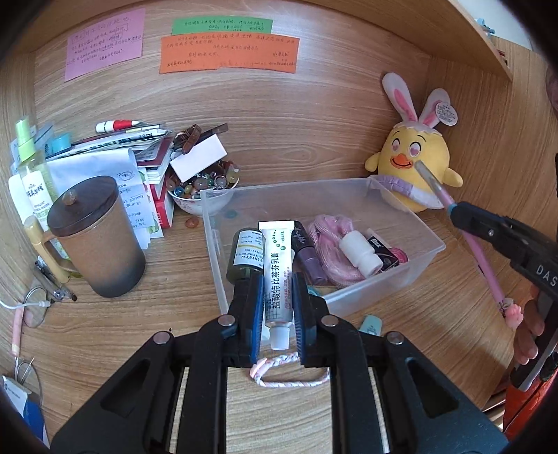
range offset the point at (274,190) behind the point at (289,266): 13.5 cm
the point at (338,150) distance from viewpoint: 40.1 cm
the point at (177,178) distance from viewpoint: 26.9 cm
